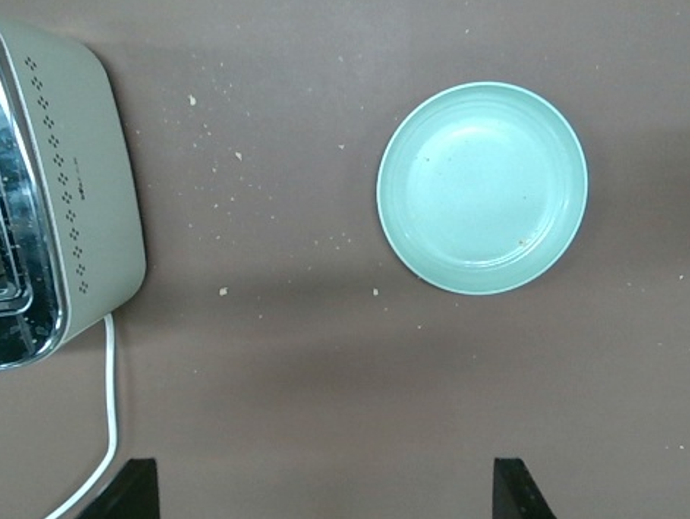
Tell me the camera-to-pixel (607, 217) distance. Approximately 55.0 centimetres.
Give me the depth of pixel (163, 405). It's roughly 59.4 centimetres from the lens.
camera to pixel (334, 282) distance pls I'd say 56.6 centimetres.
